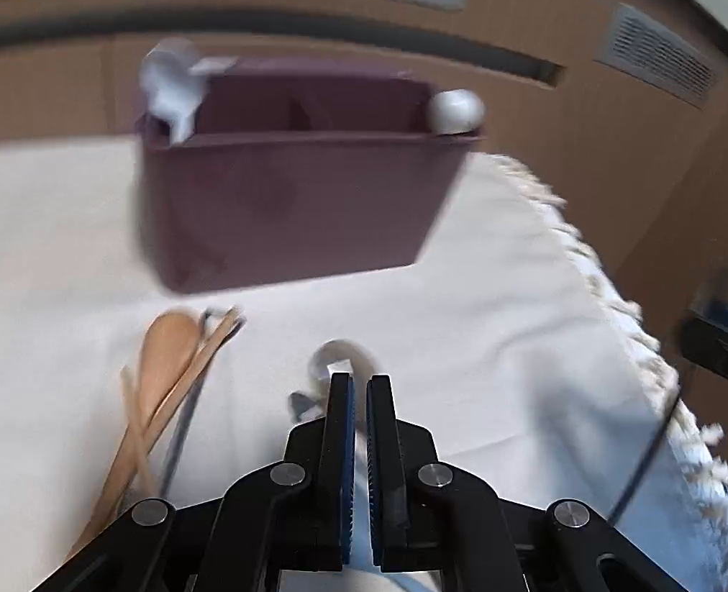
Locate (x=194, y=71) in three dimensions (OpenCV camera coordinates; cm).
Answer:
(-8.9, -11.7, 19.9)

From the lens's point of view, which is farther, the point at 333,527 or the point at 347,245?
the point at 347,245

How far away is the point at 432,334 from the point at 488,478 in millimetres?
96

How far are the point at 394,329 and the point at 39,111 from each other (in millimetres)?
340

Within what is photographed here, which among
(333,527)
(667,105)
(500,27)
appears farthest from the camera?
(667,105)

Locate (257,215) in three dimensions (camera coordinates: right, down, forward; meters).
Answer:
(-0.054, -0.041, 0.218)

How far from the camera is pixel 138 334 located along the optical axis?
0.722 ft

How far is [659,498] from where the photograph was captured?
0.220 metres

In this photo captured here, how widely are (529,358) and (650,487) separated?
12.6cm

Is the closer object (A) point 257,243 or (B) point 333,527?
(B) point 333,527

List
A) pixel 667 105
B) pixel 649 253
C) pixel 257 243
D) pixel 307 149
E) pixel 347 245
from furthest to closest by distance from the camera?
pixel 649 253, pixel 667 105, pixel 347 245, pixel 257 243, pixel 307 149

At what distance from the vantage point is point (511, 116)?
0.436 m

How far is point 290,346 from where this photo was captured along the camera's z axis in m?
0.243

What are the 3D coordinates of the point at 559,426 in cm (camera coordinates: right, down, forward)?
(12.0, 8.1, 24.6)

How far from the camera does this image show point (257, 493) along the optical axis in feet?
0.237

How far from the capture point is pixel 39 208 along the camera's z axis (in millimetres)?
253

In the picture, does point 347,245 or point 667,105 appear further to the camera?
point 667,105

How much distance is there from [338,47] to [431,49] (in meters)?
0.090

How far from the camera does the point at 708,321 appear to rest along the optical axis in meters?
0.141

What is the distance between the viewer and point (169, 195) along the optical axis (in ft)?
0.616

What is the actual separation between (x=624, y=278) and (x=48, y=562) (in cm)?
97.1

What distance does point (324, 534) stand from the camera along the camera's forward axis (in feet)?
0.222

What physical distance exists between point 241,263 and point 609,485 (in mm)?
258
